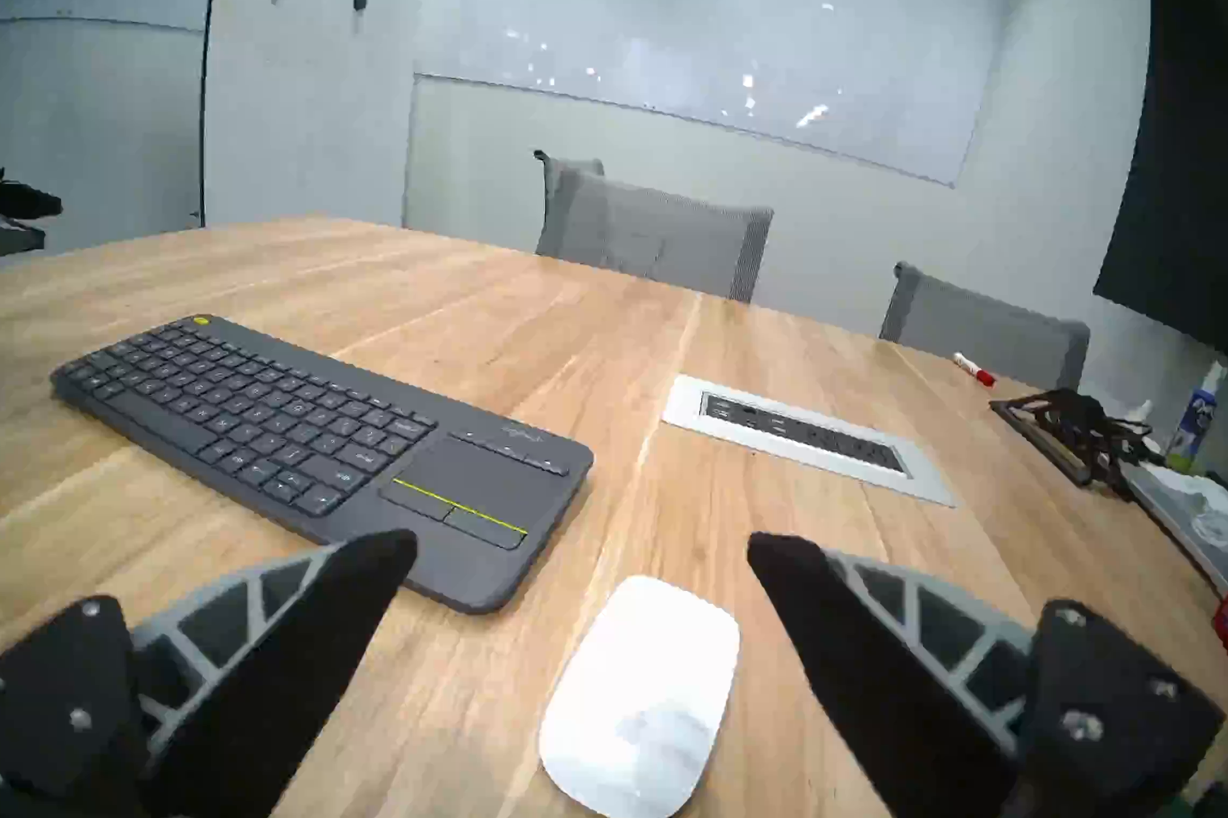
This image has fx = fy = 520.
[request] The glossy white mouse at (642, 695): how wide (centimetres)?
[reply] Approx. 5.8 centimetres
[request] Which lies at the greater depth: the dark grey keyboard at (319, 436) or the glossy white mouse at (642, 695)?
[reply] The dark grey keyboard
